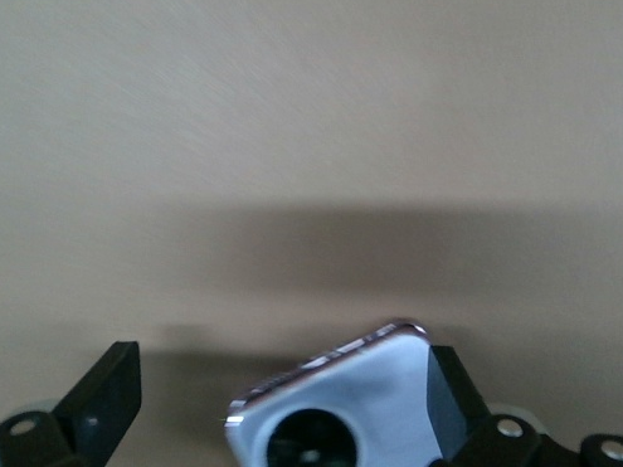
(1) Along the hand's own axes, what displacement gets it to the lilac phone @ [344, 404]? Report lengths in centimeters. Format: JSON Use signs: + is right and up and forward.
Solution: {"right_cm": 2.0, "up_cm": -1.9, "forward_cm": 0.2}
